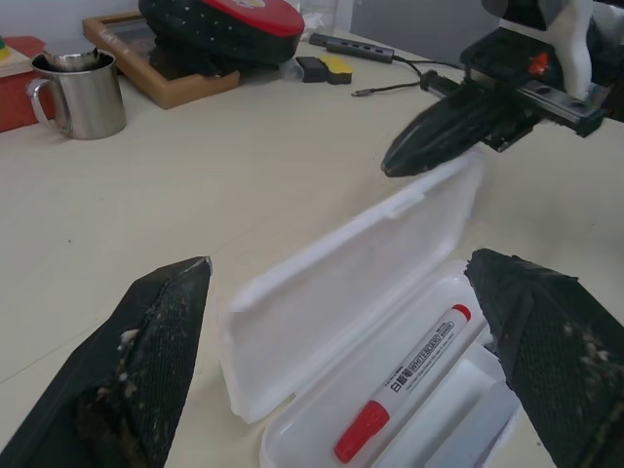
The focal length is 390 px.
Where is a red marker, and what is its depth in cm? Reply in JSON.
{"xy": [402, 382], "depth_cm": 22.3}
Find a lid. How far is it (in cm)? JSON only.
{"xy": [291, 324], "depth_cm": 20.6}
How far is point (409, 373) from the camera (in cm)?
22.7
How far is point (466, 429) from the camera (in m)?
0.210
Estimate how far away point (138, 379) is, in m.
0.061
